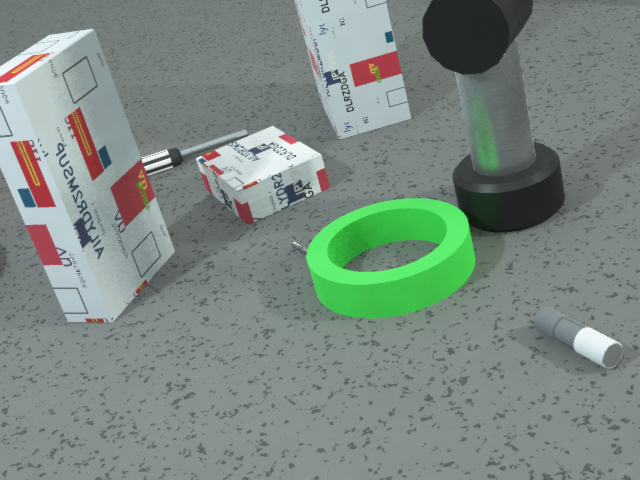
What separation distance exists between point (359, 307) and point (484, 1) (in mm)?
189

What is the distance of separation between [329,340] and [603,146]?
26.5 centimetres

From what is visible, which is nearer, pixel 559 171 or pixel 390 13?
pixel 559 171

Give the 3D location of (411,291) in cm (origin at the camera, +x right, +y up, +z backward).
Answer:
(5.3, -3.0, -57.7)

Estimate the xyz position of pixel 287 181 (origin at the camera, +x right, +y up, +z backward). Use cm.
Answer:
(-2.4, 4.3, -73.8)

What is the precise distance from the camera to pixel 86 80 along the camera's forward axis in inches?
25.17

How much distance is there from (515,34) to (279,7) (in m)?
0.713

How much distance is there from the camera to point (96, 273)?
644mm

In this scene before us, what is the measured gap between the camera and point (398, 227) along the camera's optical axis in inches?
25.80

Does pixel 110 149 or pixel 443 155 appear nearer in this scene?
pixel 110 149

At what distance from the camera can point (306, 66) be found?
40.35 inches

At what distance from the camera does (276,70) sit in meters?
1.038

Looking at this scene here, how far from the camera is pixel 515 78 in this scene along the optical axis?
23.72 inches

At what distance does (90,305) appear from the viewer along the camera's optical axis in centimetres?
65.7

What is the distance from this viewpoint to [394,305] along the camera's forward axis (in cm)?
58.0

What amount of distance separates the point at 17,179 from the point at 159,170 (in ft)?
0.824

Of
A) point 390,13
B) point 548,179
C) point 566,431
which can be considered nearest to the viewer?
point 566,431
